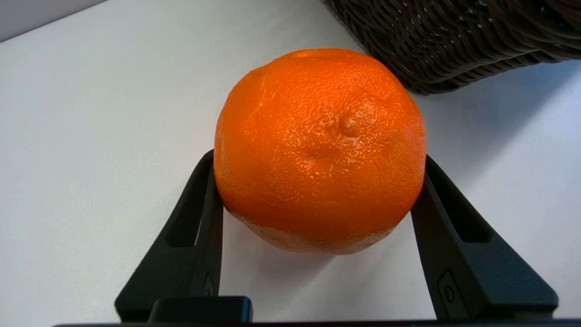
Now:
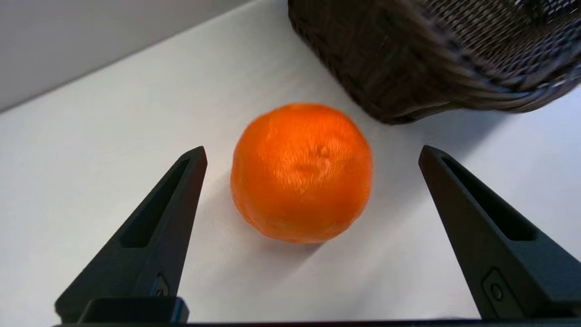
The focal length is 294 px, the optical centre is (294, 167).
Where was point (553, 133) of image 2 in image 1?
out of view
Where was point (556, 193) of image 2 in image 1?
out of view
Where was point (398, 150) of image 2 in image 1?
[434, 127]
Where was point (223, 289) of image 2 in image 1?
hidden
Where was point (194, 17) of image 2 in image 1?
out of view
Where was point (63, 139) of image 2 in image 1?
out of view
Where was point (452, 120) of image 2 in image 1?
[500, 89]
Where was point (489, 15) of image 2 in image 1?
out of view
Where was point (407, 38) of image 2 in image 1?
out of view
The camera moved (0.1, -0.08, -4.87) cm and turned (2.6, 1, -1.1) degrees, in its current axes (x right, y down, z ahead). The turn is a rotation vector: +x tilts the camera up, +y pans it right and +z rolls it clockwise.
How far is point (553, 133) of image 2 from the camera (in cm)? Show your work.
Match in image 1: out of view, so can't triangulate
Depth by eye ≈ 26.2 cm
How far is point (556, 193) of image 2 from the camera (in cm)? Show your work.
Match in image 1: out of view, so can't triangulate
Depth by eye ≈ 23.9 cm
